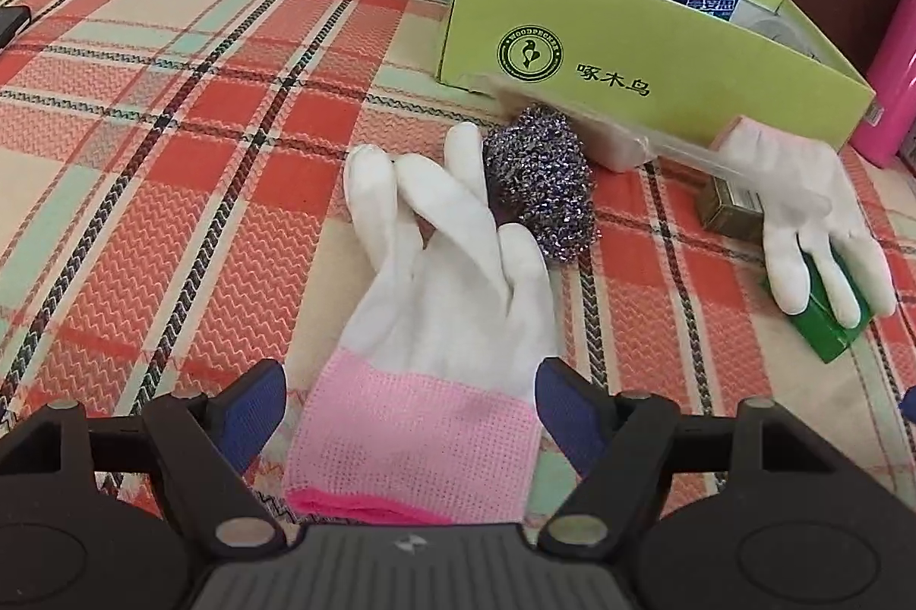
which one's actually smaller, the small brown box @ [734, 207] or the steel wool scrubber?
small brown box
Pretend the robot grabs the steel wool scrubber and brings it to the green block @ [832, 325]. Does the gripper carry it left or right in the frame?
right
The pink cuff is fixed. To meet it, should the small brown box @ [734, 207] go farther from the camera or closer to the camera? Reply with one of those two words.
closer
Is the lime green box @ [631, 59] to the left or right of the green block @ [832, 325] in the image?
left
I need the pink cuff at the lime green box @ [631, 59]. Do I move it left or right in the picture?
right
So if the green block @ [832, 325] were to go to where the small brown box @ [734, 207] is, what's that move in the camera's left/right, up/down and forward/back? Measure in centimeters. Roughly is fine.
4 left, 6 up, 4 forward
